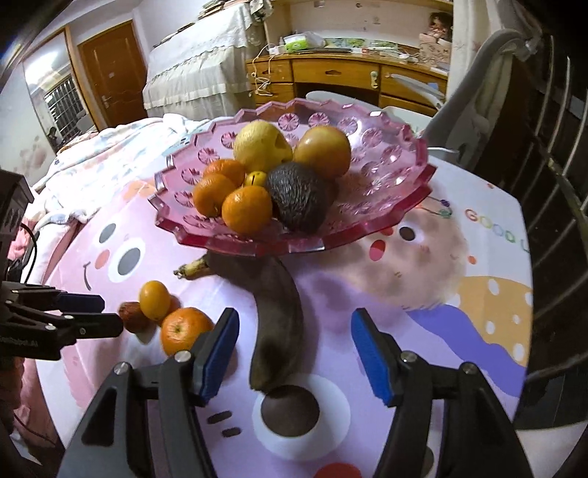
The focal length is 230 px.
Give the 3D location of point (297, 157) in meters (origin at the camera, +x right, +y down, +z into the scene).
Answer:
(0.003, -0.096, 0.211)

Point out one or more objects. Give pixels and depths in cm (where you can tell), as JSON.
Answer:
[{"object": "blackened banana", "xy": [279, 312], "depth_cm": 14.5}, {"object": "wooden desk", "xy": [330, 74], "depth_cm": 87.1}, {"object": "grey office chair", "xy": [456, 109], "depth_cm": 28.9}, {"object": "pink glass fruit plate", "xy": [396, 177]}, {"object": "small brown wrinkled fruit", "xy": [132, 316], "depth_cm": 15.7}, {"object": "yellow-orange fruit", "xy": [154, 299], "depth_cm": 16.3}]

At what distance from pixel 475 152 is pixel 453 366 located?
2.159 ft

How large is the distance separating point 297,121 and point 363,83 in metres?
0.90

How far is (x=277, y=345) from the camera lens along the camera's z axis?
135 millimetres

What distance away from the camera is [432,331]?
0.15m

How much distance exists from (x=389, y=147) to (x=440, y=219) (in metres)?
0.10

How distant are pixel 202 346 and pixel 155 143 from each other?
1.03 m

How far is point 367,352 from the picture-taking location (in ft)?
0.29

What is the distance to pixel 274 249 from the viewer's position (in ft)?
0.40

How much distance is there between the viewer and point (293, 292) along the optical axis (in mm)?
156

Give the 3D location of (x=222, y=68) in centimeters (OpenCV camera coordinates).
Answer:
(-46.8, -119.4, 103.0)

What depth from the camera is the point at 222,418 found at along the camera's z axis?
0.13 meters

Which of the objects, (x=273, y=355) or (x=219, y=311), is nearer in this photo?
(x=273, y=355)

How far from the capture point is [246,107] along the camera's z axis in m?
1.32

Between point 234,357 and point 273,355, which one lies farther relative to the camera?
point 234,357

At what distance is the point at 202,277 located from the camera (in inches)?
7.88
